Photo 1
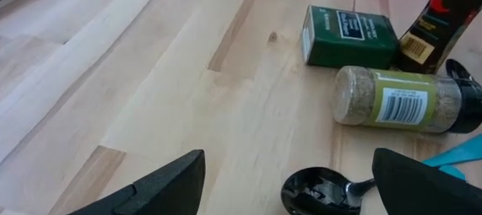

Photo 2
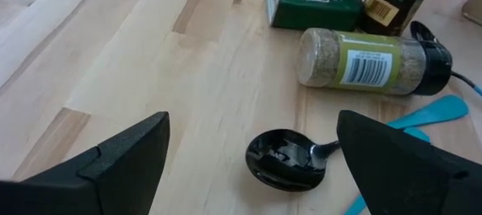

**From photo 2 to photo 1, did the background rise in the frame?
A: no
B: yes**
A

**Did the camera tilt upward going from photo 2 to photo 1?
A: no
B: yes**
B

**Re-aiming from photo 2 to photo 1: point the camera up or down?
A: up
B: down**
A

